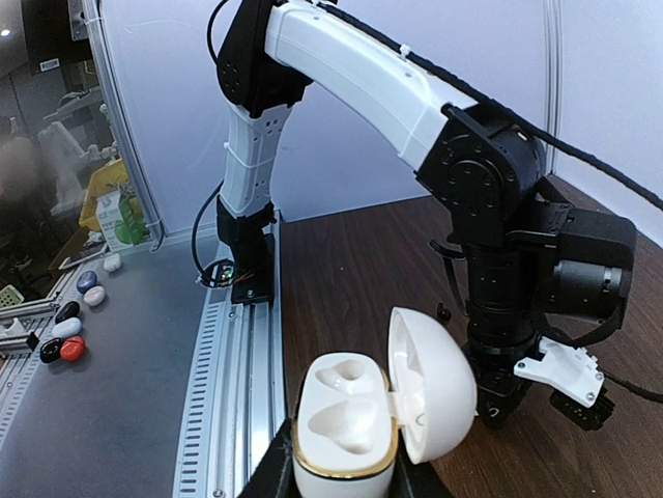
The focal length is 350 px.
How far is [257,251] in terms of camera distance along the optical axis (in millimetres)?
577

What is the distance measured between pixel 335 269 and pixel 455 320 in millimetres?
220

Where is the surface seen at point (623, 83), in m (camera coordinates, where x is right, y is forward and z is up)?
(0.589, 0.499, 0.335)

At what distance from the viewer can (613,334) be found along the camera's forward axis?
355 millimetres

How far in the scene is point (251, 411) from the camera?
362mm

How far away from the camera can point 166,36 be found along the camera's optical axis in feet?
1.810

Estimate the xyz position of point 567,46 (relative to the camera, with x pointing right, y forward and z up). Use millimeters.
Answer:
(554, 622, 482)

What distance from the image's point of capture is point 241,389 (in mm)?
390

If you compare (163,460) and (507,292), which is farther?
(163,460)

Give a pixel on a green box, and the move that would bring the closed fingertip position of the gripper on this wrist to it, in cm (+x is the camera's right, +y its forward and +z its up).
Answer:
[118, 218], offset (-51.3, 62.2, 12.1)

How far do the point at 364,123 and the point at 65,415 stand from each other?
29.50 inches

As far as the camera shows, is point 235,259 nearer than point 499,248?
No

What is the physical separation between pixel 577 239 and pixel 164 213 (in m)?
0.786

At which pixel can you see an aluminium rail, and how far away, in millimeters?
(232,395), 383 millimeters

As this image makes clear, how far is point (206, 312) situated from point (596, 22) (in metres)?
0.966

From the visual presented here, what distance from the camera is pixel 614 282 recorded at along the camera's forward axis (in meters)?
0.161

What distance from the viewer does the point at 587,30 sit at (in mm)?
538

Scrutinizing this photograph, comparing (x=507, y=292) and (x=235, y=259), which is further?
(x=235, y=259)

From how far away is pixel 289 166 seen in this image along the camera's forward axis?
730 mm
